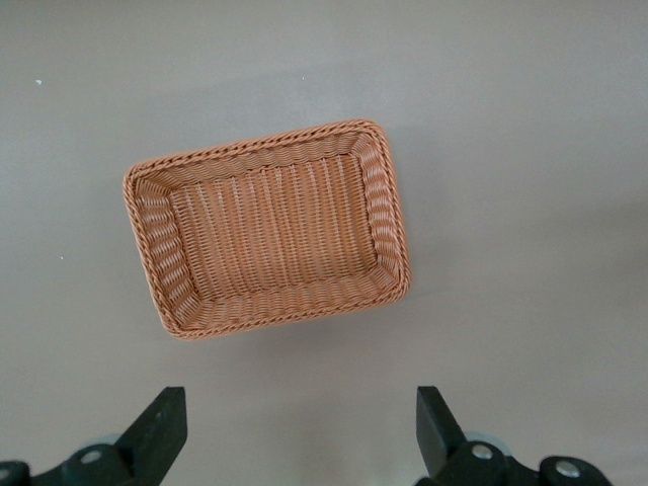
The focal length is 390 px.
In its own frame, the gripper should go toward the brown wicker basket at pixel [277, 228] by 61 mm to the left and 54 mm up.
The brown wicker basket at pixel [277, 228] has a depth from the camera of 560 mm.
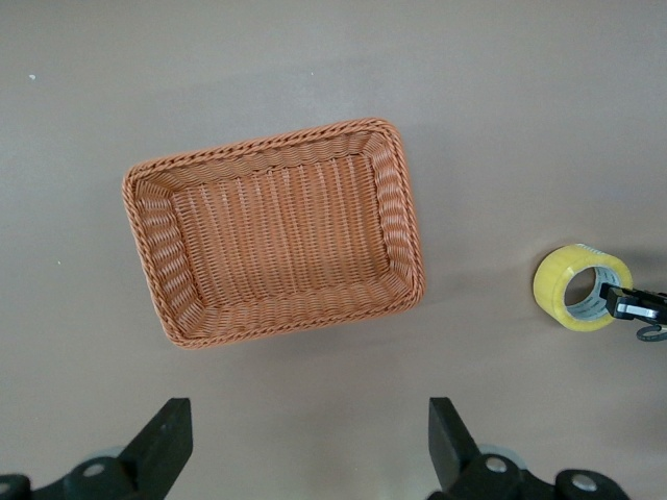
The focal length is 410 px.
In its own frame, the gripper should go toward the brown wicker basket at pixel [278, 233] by 69 mm to the left and 56 mm up.
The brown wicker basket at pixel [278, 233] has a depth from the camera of 550 mm.
